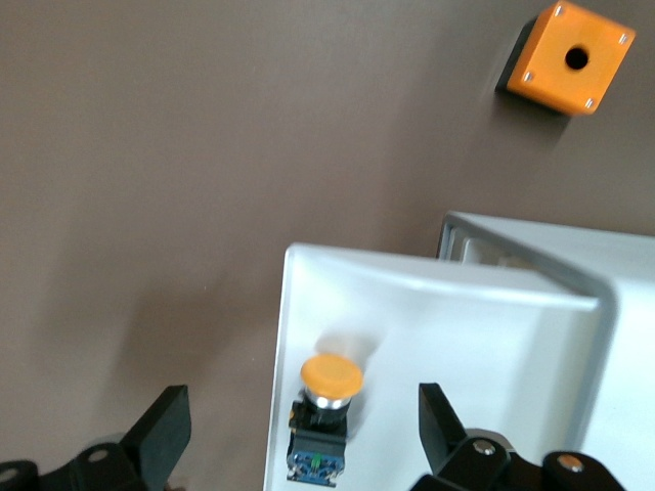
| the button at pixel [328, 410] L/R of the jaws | right |
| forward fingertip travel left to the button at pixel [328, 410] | 3 inches |
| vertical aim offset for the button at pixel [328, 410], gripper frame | down 2 inches |
